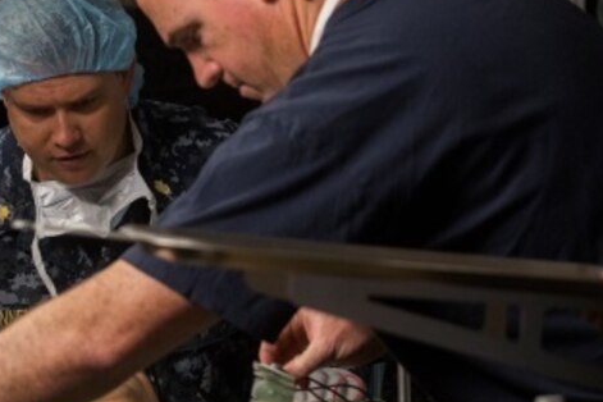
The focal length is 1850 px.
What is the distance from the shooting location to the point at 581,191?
199 cm

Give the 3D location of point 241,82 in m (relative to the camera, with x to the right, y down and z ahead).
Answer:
(-0.08, -0.15, 2.37)

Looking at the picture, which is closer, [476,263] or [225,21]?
[476,263]

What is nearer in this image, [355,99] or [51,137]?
[355,99]

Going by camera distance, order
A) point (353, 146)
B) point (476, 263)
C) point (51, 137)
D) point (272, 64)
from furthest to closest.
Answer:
point (51, 137) → point (272, 64) → point (353, 146) → point (476, 263)

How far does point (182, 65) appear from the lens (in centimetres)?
411

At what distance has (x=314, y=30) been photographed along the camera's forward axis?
7.37 feet

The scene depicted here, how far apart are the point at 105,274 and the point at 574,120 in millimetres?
531

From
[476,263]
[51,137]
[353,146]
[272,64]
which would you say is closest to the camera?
[476,263]

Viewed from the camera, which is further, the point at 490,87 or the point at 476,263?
the point at 490,87

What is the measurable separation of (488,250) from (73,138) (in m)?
1.16

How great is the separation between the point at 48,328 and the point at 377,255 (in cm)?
54

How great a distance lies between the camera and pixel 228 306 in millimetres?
1938

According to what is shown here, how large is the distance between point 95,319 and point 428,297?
0.52 metres

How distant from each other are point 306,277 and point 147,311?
45 centimetres

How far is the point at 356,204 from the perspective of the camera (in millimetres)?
1944

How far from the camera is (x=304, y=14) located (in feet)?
7.38

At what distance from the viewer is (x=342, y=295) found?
1568mm

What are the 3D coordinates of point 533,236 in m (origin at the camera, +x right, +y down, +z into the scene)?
(0.25, 0.04, 1.99)

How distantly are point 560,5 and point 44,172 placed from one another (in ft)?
3.87

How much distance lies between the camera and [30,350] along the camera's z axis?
6.47 ft

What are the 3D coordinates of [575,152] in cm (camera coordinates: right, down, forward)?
(29, -5, 201)

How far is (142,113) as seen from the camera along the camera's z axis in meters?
3.20
